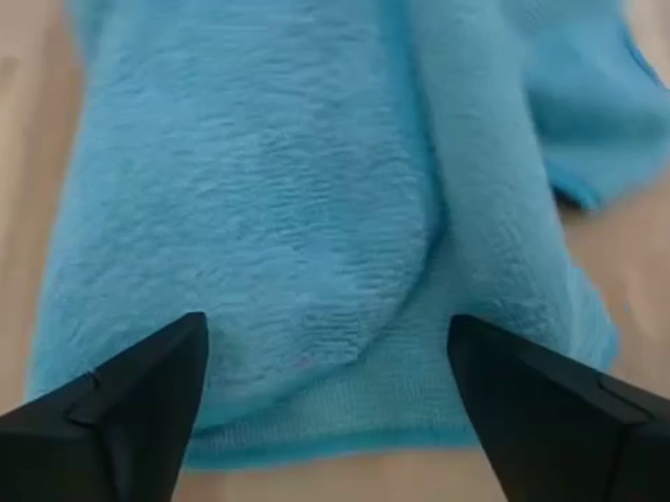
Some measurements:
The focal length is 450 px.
From the camera, how far is the spot at 388,214, in meters? Leave out the unit.

0.123

How far apart are the spot at 92,49 and the spot at 275,80 in real space, point to point, in meters? Leave out the unit.

0.067

am i right that the spot at 371,300 is further from camera than the spot at 92,49
Write 1 for yes and 0 for no.

0

What distance is the cloth seen at 304,251 from the camera at, in meters? Leave out the unit.

0.121

